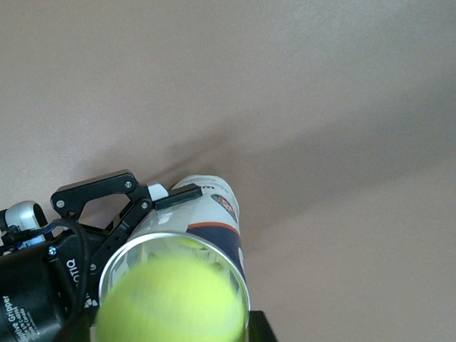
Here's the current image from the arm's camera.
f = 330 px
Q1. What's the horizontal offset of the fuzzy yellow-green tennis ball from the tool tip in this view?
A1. 3 mm right

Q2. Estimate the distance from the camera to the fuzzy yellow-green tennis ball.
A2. about 136 mm

